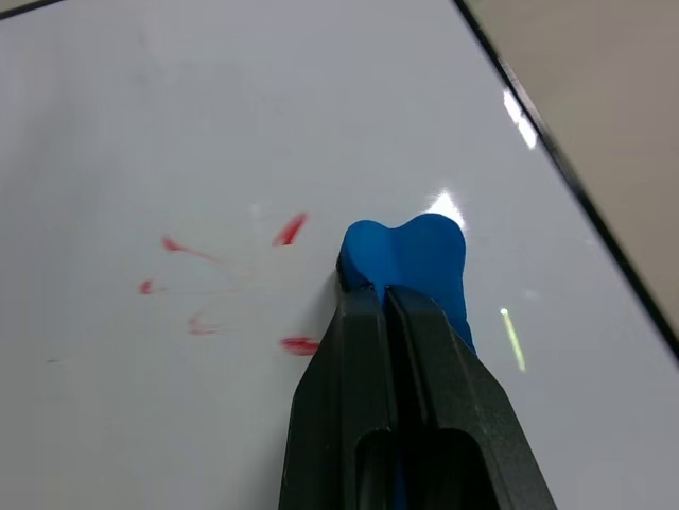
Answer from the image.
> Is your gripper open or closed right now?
The gripper is closed, with its black fingers nearly together.
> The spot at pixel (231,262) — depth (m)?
0.125
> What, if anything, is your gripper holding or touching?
It appears to be holding a blue object with a wavy, rounded edge.
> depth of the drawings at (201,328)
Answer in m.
0.118
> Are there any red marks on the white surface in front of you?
Yes, several red marks.
